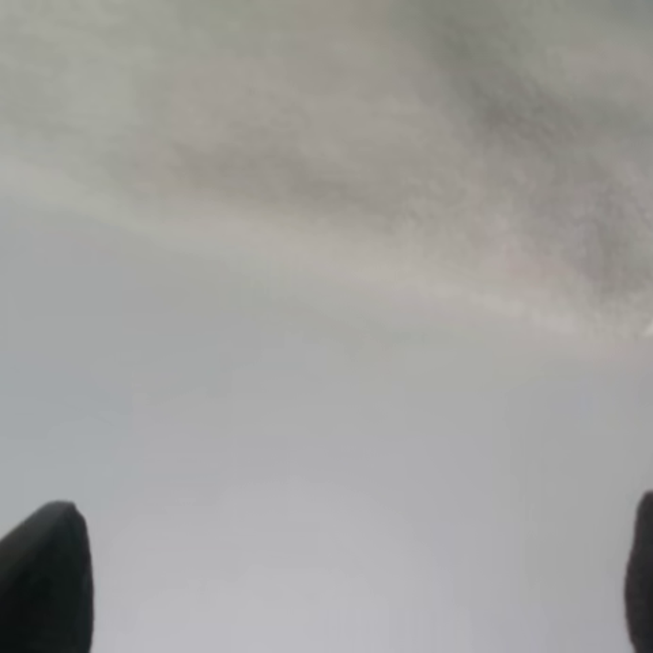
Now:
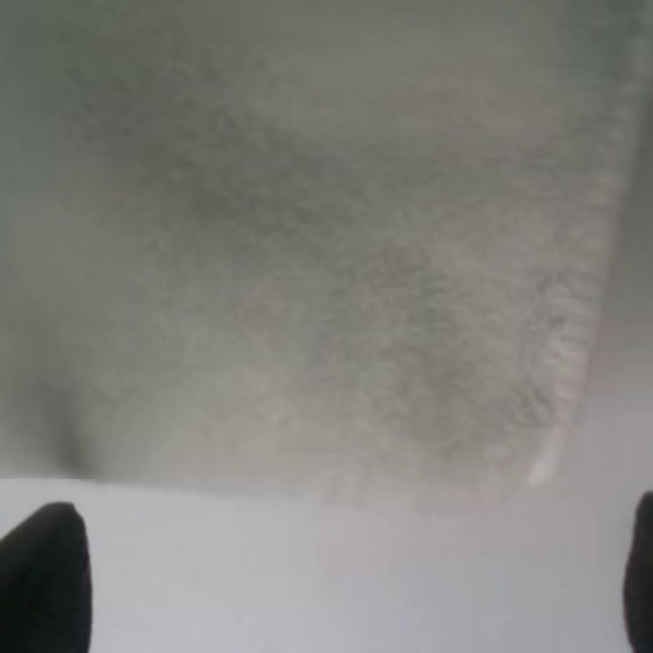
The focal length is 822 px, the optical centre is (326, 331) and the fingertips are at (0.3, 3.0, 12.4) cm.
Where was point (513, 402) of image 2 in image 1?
[651, 267]
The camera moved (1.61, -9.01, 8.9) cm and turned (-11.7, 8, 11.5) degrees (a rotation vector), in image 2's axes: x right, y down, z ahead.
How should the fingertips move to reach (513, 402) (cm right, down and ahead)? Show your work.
Same point in image 1: (651, 267)
Lens distortion: small
With the camera's turn undone = (651, 267) rotated by (11.7, -8, -11.5) degrees = (500, 47)
Shift in y = 47 - 402 = -355 px
Pixels from centre = 47 - 331 = -284 px
Depth = (focal length × move down - pixels from centre × move ahead) / shift = (822 × (-9.01) - (-284) × 8.9) / (-355) = (-7406.22 - (-2527.6)) / (-355) = -4878.62 / (-355) = 13.7 cm
Right of the camera = (x - centre x) × depth / focal length = (513 - 326) × 13.7 / 822 = 3.1 cm
Down from the camera = (y - centre y) × depth / focal length = (402 - 331) × 13.7 / 822 = 1.2 cm
Offset = (right, down, depth) - fingertips = (3.1, 1.2, 13.7) - (0.3, 3.0, 12.4) = (2.8, -1.8, 1.3) cm
If I closed now, would that point be between the fingertips? no
